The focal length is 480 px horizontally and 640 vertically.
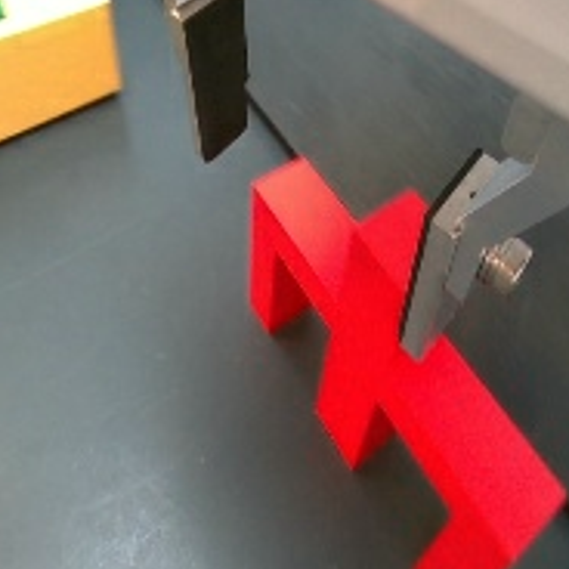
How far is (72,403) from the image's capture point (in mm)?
238

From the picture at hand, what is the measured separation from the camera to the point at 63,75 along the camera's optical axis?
32.8cm

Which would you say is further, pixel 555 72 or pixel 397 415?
pixel 397 415

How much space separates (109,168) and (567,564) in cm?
31.2

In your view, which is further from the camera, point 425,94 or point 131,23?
point 131,23

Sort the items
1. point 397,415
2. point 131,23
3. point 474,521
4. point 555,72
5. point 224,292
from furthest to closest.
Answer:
point 131,23, point 224,292, point 397,415, point 474,521, point 555,72

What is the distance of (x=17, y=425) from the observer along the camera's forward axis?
0.755 feet

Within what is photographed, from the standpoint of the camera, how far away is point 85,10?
1.039 ft

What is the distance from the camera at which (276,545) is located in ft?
0.696

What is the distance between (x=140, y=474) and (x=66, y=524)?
35 mm

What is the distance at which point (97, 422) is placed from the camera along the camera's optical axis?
0.234 meters

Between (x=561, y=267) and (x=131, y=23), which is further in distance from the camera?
(x=131, y=23)

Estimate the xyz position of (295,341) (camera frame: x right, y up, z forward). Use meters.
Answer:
(0.006, -0.024, 0.267)

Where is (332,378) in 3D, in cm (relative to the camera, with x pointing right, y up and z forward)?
(2.2, -3.3, 22.1)

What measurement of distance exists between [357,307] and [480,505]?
0.221 feet

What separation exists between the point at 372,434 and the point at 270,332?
0.249 feet

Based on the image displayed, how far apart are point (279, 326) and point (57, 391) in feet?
0.388

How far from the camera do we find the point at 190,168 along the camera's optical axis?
32.9cm

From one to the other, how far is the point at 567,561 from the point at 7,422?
272mm

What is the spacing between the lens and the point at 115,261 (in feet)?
0.936

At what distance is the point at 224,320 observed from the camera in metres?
0.271

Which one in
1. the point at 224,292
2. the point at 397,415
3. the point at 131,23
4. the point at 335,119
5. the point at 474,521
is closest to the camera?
the point at 474,521

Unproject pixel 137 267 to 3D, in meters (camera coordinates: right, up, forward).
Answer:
(-0.086, 0.007, 0.284)
